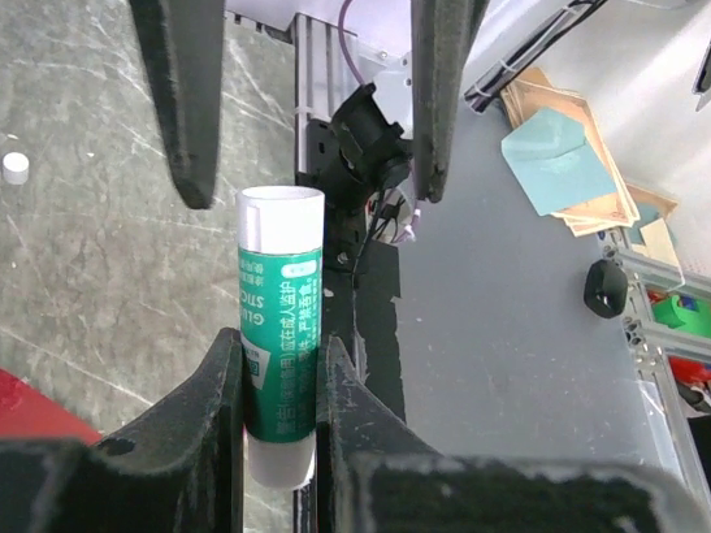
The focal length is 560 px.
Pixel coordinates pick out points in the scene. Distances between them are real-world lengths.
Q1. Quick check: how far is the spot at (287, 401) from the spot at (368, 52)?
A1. 78.5 cm

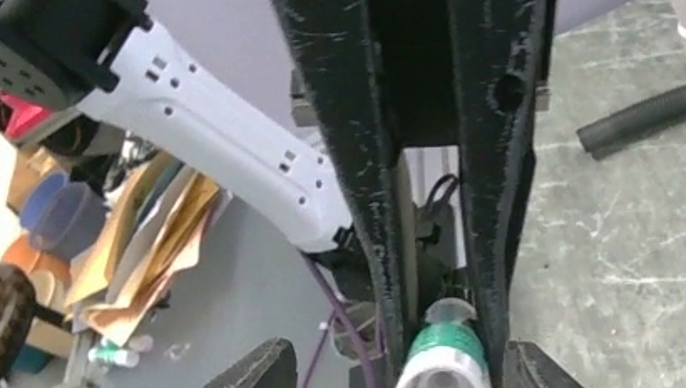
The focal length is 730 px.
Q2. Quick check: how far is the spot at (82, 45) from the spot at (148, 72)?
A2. 4.1 cm

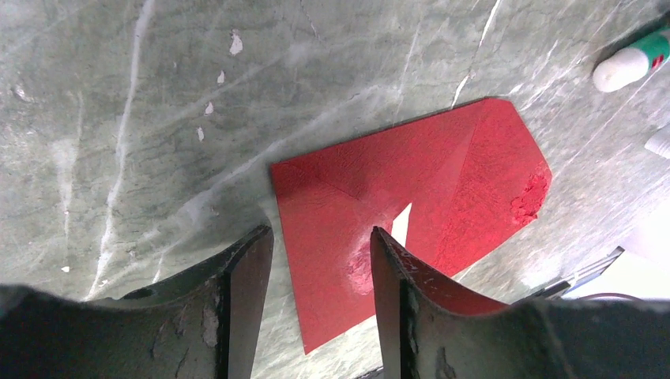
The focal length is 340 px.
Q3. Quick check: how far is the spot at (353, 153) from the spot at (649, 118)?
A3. 30.1 cm

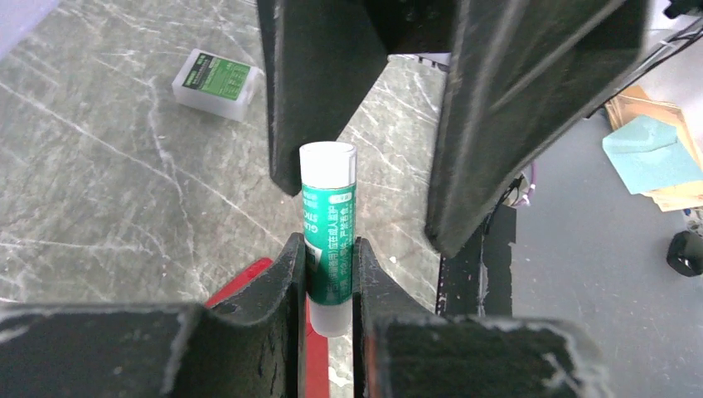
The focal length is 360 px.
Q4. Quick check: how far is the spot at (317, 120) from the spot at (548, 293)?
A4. 56.1 cm

